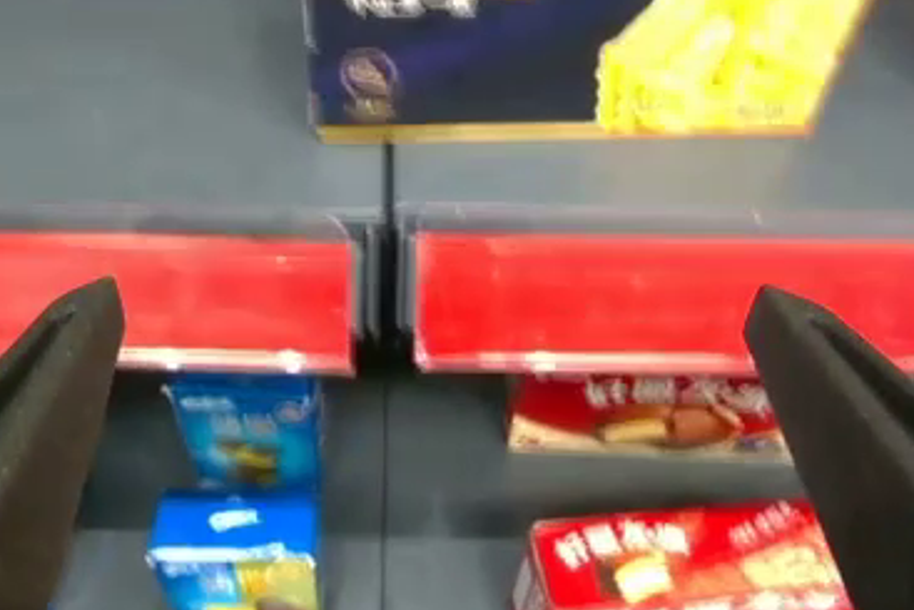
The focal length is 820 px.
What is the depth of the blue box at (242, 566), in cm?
50.6
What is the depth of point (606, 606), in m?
0.499
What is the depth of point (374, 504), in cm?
65.1
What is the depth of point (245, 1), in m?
0.314
